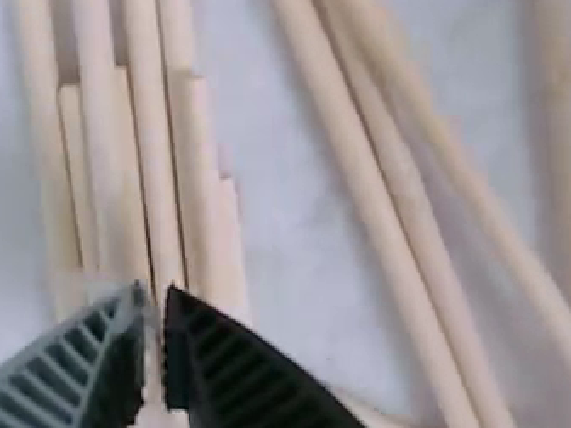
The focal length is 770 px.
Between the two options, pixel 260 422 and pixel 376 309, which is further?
pixel 376 309

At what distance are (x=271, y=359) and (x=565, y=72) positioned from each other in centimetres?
6.7

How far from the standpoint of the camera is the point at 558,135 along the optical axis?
5.24 inches

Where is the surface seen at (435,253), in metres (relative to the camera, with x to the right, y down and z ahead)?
(0.025, 0.007, 0.133)

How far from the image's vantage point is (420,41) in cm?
12.6

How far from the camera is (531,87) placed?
0.428 feet

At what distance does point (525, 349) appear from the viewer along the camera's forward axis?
14.5 centimetres

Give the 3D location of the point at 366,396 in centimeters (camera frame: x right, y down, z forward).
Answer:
(1.5, 3.4, 14.8)

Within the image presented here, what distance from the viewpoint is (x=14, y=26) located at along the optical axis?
0.388ft

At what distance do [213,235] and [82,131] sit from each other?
2.8cm

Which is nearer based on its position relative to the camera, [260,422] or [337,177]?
[260,422]

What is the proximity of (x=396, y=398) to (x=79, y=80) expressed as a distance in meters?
0.081

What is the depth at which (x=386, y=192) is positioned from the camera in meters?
0.130

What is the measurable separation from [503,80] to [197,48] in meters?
0.050

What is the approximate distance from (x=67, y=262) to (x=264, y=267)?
0.035 meters

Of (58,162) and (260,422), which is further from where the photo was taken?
(58,162)

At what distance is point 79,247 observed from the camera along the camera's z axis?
0.439 feet

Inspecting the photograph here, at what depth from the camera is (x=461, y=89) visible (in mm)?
130

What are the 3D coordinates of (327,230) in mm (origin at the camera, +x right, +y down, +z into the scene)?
(7, 3, 133)

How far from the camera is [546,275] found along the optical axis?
14.3cm

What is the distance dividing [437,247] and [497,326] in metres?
0.021
